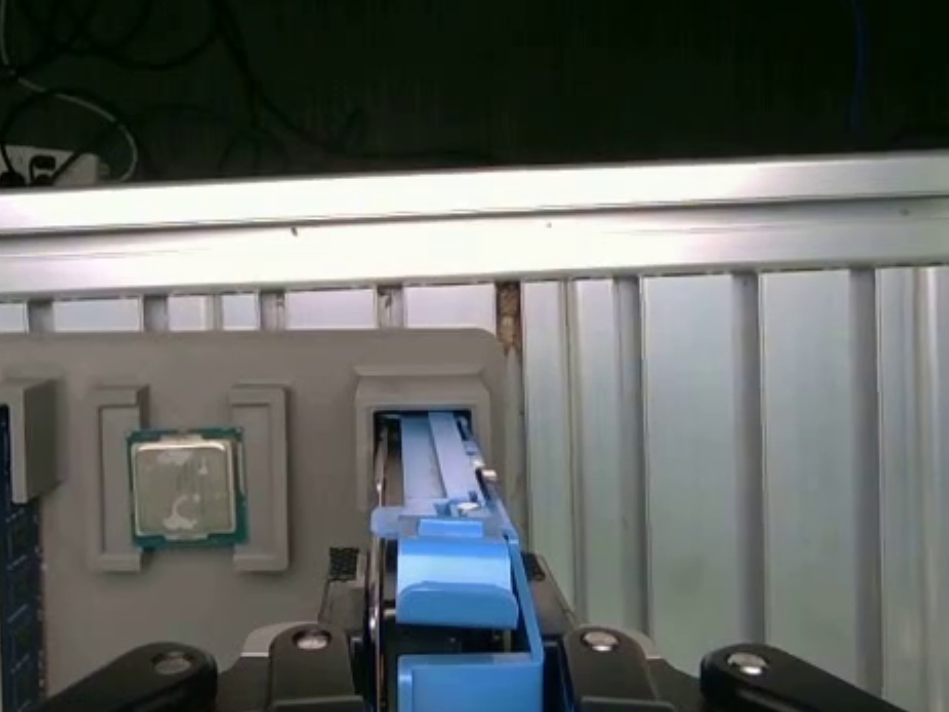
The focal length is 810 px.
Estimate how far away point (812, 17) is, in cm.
109.2
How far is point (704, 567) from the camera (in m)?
0.278
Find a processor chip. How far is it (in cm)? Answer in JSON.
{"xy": [183, 470], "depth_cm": 25.8}
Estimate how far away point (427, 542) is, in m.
0.128
